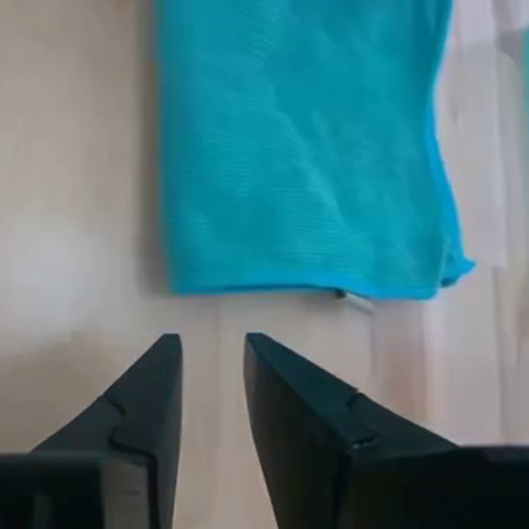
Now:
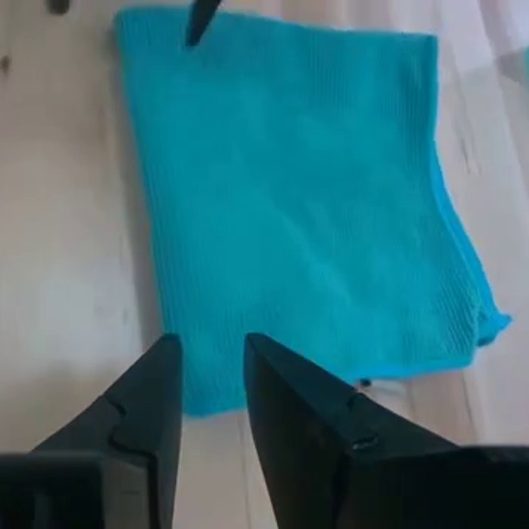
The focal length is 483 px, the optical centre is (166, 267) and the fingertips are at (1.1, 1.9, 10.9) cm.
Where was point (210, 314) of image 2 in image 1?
[213, 207]
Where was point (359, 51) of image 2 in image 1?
out of view
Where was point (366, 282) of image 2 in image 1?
[356, 206]
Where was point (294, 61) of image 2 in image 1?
out of view
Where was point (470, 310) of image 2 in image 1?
[440, 246]
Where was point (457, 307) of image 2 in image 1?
[429, 242]
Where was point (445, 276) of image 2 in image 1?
[423, 214]
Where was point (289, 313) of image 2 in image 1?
[284, 222]
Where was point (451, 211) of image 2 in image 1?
[437, 155]
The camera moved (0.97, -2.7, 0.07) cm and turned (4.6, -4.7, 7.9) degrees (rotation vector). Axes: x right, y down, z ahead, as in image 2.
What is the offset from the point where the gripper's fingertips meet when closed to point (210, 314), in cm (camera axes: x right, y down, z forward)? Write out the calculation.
Match in image 1: (213, 207)
Lens distortion: small
With the camera's turn undone = (213, 207) rotated by (-4.6, 4.7, -7.9) degrees = (247, 237)
Shift in y = 237 - 314 = -77 px
Pixels from centre = 237 - 267 = -30 px
Depth = (focal length * move down - pixels from centre * move ahead) / shift = (483 * (-2.7) - (-30) * 0.07) / (-77) = (-1304.1 - (-2.1)) / (-77) = -1302 / (-77) = 16.9 cm
Right of the camera = (x - centre x) * depth / focal length = (210 - 166) * 16.9 / 483 = 1.5 cm
Down from the camera = (y - centre y) * depth / focal length = (314 - 267) * 16.9 / 483 = 1.6 cm
From the fingertips = (right, down, depth) - fingertips = (1.5, 1.6, 16.9) - (1.1, 1.9, 10.9) = (0.4, -0.3, 6.0) cm
Between the fingers? no
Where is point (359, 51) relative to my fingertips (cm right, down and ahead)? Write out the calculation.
Match in image 1: out of view, so can't triangulate
Depth ~ 22.6 cm
Right of the camera = (x - centre x) * depth / focal length = (359 - 166) * 22.6 / 483 = 9.0 cm
Down from the camera = (y - centre y) * depth / focal length = (51 - 267) * 22.6 / 483 = -10.1 cm
From the fingertips = (right, down, depth) - fingertips = (9.0, -10.1, 22.6) - (1.1, 1.9, 10.9) = (7.9, -12.0, 11.7) cm
Between the fingers? no
